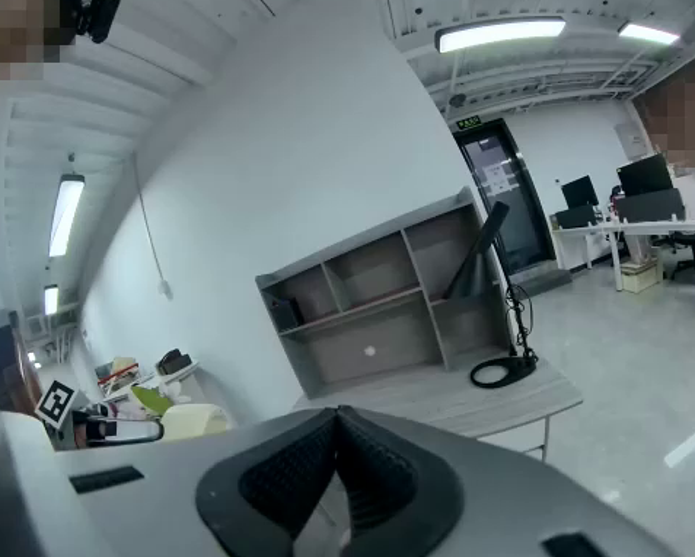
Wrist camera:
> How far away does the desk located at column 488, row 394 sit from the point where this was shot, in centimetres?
~52.9 centimetres
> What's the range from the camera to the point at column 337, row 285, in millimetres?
~860 millimetres
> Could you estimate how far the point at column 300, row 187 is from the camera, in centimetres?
~95.6 centimetres
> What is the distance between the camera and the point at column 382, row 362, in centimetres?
~93.8 centimetres
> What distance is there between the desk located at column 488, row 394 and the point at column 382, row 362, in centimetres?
~48.6 centimetres
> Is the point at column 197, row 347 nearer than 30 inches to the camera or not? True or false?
False
